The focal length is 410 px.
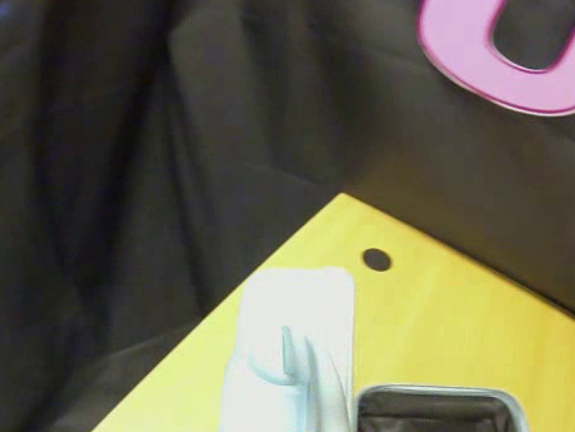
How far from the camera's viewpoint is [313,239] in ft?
2.30

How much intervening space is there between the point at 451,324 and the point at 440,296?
0.219 feet

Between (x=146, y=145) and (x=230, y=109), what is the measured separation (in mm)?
204

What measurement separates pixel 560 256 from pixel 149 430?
0.69 m

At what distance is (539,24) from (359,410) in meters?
0.60

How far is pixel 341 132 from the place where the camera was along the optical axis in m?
0.72

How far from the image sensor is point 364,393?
389mm

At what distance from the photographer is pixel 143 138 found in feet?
2.67

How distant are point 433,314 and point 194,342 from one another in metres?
0.37

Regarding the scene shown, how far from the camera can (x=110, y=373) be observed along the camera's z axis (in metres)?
0.93

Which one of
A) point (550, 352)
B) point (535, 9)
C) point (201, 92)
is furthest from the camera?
point (201, 92)

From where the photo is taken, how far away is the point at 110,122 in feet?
2.31

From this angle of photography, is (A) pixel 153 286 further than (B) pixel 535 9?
Yes

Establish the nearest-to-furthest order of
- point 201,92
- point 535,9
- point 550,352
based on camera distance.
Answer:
point 535,9 → point 550,352 → point 201,92

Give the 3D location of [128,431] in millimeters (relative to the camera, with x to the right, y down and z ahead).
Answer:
(-196, 268, 374)

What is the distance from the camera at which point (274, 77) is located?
72.8 centimetres

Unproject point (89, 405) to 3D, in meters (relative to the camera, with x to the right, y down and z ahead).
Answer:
(-0.559, 0.538, 0.872)

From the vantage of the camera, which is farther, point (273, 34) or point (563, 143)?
point (273, 34)

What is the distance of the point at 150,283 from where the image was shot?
101.0 cm

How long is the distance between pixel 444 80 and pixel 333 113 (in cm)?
22.2

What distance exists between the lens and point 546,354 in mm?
534

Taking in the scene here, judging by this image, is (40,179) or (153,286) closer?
(40,179)

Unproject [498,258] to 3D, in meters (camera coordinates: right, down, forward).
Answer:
(0.387, 0.079, 0.661)
